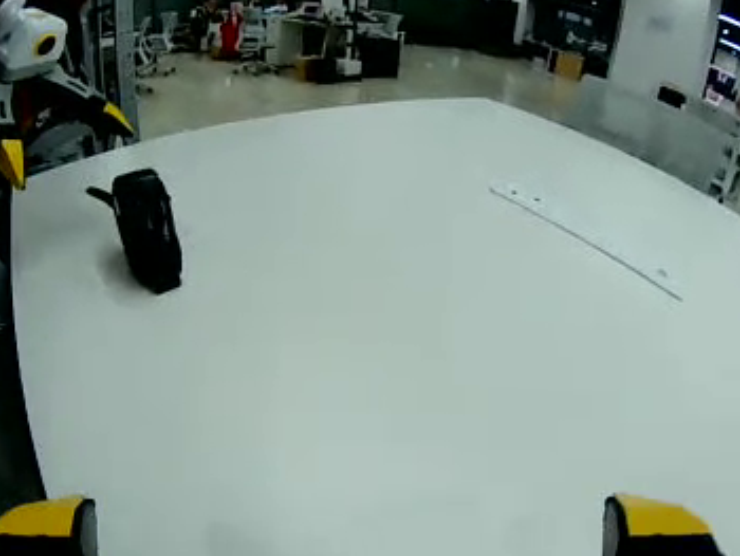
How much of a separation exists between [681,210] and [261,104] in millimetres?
3591

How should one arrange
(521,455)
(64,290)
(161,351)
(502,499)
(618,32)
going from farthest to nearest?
(618,32), (64,290), (161,351), (521,455), (502,499)

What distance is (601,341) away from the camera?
355mm

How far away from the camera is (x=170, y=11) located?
16.791 feet

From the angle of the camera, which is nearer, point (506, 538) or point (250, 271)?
point (506, 538)

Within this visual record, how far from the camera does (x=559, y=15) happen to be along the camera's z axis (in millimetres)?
5416

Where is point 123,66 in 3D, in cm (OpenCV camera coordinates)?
(-62.1, -55.1, 92.6)

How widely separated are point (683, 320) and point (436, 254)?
286 millimetres

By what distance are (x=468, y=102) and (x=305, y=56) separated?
13.918 ft

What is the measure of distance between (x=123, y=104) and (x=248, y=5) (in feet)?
18.004

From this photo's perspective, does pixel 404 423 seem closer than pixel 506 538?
No

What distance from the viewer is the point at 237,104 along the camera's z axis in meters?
3.590

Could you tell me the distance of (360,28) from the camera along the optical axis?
185.95 inches

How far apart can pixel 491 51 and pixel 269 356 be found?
692.7cm

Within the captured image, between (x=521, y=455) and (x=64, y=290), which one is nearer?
(x=521, y=455)

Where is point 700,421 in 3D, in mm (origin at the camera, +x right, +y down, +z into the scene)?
(276, 115, 281)

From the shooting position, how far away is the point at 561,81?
5.554 meters

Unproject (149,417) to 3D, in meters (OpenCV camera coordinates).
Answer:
(-0.139, 0.087, 0.247)

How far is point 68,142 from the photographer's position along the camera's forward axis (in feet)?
3.068

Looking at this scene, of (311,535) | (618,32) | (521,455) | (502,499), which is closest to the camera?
(311,535)

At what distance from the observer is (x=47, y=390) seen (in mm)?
247

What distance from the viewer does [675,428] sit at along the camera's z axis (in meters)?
0.276

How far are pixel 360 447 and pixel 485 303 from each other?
0.186 meters
